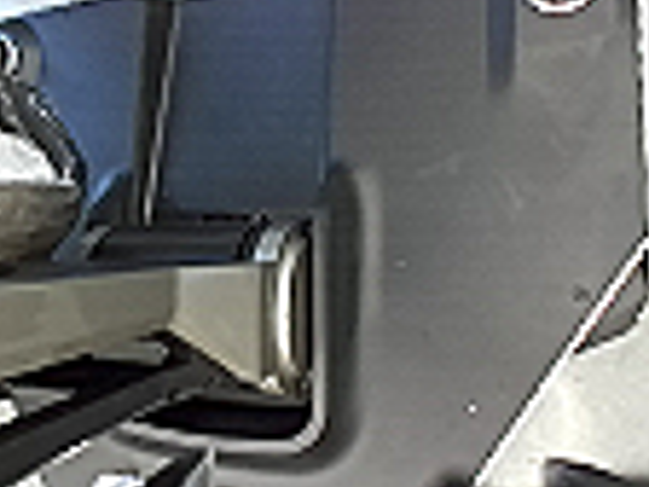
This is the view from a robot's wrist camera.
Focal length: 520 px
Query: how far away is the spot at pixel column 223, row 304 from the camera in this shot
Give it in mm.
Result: roughly 297 mm
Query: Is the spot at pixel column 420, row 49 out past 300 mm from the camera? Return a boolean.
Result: true
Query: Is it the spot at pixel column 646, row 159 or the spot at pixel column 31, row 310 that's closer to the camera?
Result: the spot at pixel column 31, row 310
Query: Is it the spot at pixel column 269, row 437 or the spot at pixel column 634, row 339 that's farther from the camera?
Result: the spot at pixel column 634, row 339
